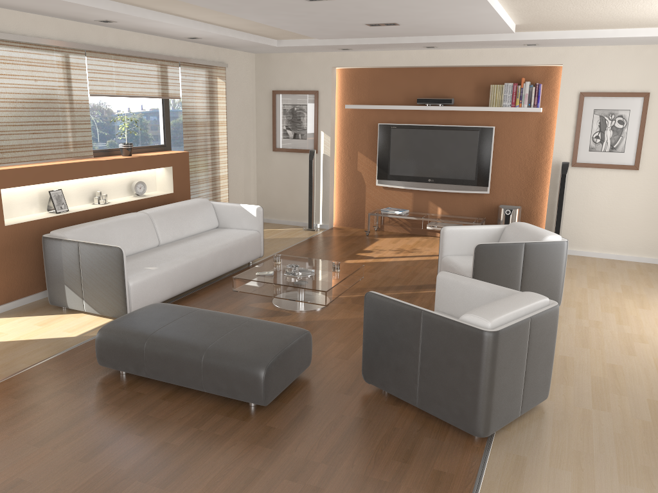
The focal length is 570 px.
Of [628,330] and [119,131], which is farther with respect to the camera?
[119,131]

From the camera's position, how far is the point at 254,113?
8543 mm

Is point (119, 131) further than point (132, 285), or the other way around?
point (119, 131)

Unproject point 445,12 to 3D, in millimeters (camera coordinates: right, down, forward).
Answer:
(929, -1866, 4540)

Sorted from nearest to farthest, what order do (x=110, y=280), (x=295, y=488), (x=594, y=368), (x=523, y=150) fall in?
(x=295, y=488), (x=594, y=368), (x=110, y=280), (x=523, y=150)

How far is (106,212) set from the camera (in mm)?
5895

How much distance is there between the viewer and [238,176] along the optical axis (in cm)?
833

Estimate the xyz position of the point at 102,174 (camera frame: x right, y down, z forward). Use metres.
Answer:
(-2.30, -0.73, 5.78)

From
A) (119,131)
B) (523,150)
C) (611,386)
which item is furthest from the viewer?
(523,150)

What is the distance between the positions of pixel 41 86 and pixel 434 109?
15.4 feet

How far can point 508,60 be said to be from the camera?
7.04 m

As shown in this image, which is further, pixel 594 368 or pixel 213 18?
pixel 213 18

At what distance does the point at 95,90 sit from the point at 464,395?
15.3 ft

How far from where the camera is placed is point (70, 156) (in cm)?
549

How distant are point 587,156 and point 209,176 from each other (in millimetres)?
4793

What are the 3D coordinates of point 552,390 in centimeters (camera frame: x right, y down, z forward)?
(145, 93, 369)

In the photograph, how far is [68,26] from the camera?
5.33m

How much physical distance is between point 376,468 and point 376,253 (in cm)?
439

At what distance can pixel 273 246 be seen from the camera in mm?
7348

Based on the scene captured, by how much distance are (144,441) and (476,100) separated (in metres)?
6.12

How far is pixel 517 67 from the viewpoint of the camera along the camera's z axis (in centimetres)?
724

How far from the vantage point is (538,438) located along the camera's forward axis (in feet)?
10.3

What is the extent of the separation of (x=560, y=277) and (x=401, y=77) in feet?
13.0
